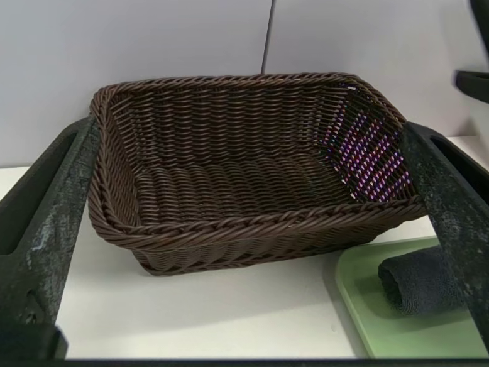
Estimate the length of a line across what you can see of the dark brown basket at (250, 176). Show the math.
Physical size ≈ 18.8 cm
Opposite edges: (241, 77), (263, 261)
Apparent size = sqrt((263 - 241)^2 + (261 - 77)^2) = 185 px
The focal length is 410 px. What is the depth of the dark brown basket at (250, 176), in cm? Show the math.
Depth = focal length * physical size / apparent size = 410 * 18.8 / 185 = 41.7 cm
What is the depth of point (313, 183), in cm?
45.2
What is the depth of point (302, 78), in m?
0.440
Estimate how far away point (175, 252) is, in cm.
31.9
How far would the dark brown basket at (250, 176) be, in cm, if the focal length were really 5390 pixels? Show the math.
Depth = focal length * physical size / apparent size = 5390 * 18.8 / 185 = 547.7 cm
